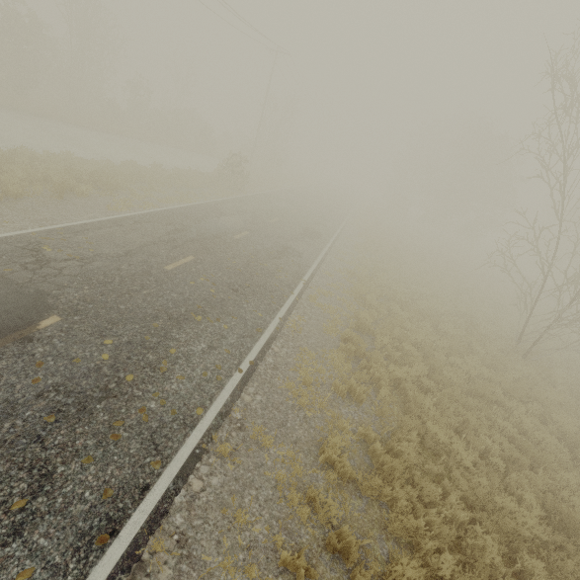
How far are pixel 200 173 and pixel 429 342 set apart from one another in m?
19.1

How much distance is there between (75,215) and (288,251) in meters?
8.57

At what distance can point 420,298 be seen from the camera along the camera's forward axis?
16.4 meters

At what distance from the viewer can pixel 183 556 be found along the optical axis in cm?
386

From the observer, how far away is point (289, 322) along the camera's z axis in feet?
32.1

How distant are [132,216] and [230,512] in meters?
11.1

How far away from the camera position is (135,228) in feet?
36.9

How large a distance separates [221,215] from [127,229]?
6029 millimetres

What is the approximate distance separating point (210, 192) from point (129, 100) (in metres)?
23.4

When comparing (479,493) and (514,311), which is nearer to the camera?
(479,493)

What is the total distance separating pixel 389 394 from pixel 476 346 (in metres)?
6.73

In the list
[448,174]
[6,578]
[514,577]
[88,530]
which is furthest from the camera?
[448,174]

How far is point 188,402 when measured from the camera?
566 cm

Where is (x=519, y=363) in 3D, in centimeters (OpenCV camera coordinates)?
(961, 308, 1348)

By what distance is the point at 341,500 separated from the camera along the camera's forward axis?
5.32 m

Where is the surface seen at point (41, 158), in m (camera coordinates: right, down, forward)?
(-11.44, -6.04, 14.39)

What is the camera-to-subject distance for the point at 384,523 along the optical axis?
5.18 meters

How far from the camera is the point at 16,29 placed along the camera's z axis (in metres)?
21.9

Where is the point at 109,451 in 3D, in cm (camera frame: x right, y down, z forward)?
(-259, 231, 441)

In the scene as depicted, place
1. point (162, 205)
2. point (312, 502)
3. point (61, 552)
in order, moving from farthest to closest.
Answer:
1. point (162, 205)
2. point (312, 502)
3. point (61, 552)

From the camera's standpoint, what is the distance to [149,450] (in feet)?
15.3

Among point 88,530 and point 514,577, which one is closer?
point 88,530

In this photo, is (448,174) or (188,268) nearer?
(188,268)
